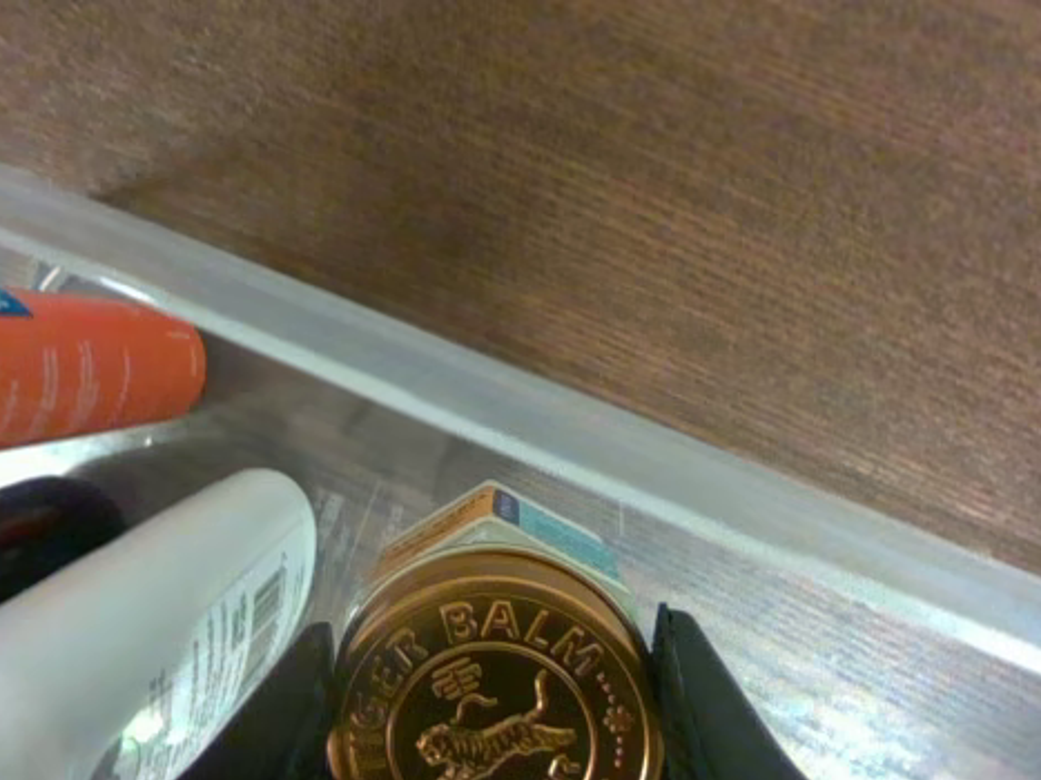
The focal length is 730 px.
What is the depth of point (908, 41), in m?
0.139
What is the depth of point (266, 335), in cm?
16.6
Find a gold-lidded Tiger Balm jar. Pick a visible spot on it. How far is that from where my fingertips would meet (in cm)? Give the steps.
Where the fingertips would meet: at (448, 664), depth ~ 9.5 cm
Gold-lidded Tiger Balm jar: at (493, 665), depth ~ 7.4 cm
Forward = object depth - fingertip depth = 7.4 - 9.5 = -2.1 cm
Right of the fingertips ~ 0.5 cm
Down from the fingertips ~ -0.7 cm
Straight-line distance = sqrt(forward**2 + right**2 + down**2) = sqrt((-2.1)**2 + 0.5**2 + (-0.7)**2) = 2.3 cm
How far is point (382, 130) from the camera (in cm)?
15.7
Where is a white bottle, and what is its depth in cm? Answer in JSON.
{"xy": [63, 705], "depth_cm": 8.2}
